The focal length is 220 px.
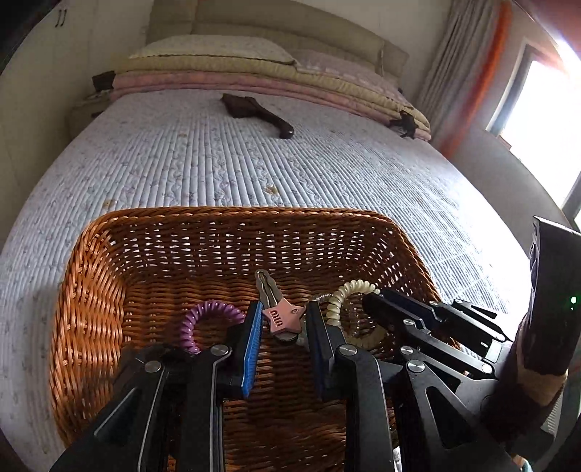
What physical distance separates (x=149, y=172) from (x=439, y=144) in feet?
7.10

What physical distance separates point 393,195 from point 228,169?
31.7 centimetres

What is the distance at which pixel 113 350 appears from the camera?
115 mm

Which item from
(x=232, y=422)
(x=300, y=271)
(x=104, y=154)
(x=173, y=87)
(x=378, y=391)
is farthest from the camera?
(x=173, y=87)

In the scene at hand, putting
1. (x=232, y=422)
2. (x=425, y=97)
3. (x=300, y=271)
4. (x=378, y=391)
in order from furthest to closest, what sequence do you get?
1. (x=425, y=97)
2. (x=300, y=271)
3. (x=232, y=422)
4. (x=378, y=391)

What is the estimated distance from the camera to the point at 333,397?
0.210ft

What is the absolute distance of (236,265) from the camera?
18.9cm

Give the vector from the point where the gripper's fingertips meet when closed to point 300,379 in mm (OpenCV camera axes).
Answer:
(11, 62, 16)

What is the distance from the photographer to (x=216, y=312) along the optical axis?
154mm

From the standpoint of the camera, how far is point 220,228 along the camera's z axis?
6.59 inches

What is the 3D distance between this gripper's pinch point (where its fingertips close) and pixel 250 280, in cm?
7.0

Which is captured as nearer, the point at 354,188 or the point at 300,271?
the point at 300,271

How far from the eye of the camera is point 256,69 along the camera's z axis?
680mm

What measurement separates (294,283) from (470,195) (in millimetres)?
976

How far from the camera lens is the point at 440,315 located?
0.433 feet

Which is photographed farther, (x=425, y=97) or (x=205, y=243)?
(x=425, y=97)

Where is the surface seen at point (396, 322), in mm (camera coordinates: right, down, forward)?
(74, 49, 131)

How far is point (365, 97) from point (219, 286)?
115.0 cm

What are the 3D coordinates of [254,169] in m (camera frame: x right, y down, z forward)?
(-0.047, -0.122, 0.331)

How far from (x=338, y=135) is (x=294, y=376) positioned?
61.1 cm

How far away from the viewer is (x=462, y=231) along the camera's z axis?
0.42 m

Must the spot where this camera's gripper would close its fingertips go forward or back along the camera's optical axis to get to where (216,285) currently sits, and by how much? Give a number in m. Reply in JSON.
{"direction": "forward", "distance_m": 0.050}

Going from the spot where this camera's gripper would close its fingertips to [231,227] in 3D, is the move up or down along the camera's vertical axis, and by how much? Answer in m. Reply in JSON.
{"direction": "up", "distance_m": 0.051}

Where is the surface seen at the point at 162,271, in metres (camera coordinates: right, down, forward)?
(-0.105, 0.019, 0.171)

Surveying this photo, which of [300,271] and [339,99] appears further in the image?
[339,99]

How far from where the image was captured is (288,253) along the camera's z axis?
19.7 cm

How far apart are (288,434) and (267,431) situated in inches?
0.57
